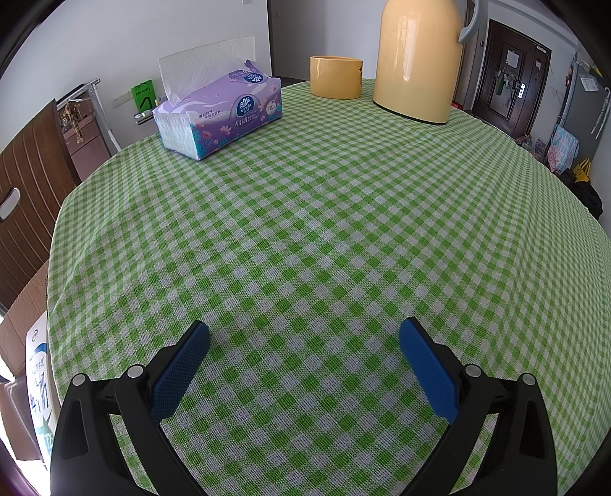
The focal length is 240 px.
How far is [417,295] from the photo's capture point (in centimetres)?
12.5

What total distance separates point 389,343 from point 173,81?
28.1 cm

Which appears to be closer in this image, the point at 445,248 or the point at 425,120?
the point at 445,248

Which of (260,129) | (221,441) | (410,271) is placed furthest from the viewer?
(260,129)

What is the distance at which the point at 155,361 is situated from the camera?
69 millimetres

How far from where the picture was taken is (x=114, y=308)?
0.388 ft

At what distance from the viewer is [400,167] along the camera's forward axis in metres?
0.202

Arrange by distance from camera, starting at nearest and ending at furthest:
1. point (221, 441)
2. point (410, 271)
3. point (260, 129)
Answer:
point (221, 441), point (410, 271), point (260, 129)

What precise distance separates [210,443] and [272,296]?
87 millimetres

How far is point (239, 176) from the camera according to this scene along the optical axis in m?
0.193

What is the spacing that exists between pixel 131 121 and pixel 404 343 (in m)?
2.773

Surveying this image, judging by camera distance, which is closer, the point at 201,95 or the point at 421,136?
the point at 201,95

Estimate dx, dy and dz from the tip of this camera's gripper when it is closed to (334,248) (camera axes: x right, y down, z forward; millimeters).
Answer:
(19, -39, 15)

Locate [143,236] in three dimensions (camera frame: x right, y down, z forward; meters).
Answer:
(-0.127, -0.015, 0.155)

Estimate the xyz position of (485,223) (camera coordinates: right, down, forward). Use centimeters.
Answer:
(15.9, -2.8, 16.0)

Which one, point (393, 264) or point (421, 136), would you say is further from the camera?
point (421, 136)

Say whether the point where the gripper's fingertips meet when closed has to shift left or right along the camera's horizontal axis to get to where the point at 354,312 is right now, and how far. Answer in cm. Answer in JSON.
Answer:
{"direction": "right", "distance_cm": 2.7}

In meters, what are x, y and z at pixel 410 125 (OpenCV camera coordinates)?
(0.148, -0.180, 0.265)

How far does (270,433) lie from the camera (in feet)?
0.276

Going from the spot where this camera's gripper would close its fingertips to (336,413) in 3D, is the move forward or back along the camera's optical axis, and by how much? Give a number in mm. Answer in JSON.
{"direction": "back", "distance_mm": 40}

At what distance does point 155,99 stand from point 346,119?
251.4 centimetres

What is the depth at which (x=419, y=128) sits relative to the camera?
264 millimetres

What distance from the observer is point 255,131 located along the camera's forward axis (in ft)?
0.800

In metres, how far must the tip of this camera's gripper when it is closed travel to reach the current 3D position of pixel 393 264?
0.063

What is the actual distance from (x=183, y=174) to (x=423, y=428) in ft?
0.891

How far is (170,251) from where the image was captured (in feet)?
0.480

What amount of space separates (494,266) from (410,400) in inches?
4.71
